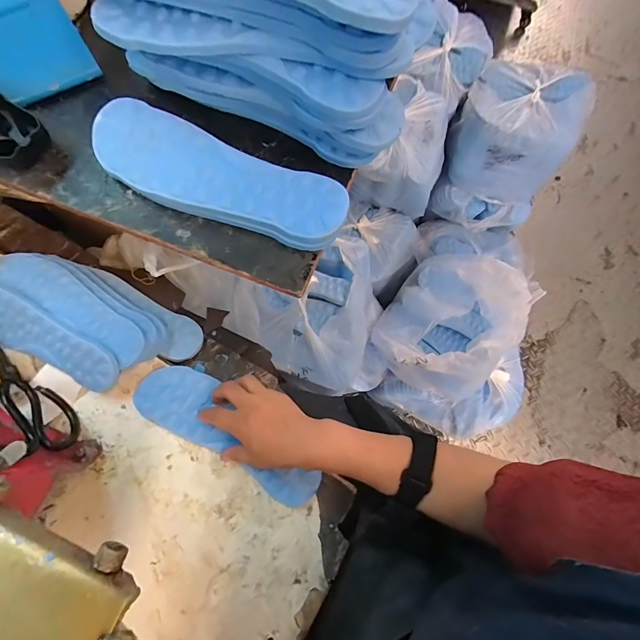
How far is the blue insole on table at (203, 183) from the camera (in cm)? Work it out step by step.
Endpoints: (92, 128), (340, 230)
Actual size: about 24.7 cm
Apparent size = sqrt((340 - 92)^2 + (230 - 128)^2) = 268 px
Focal length: about 340 px
Depth = focal length * actual size / apparent size = 340 * 24.7 / 268 = 31.3 cm
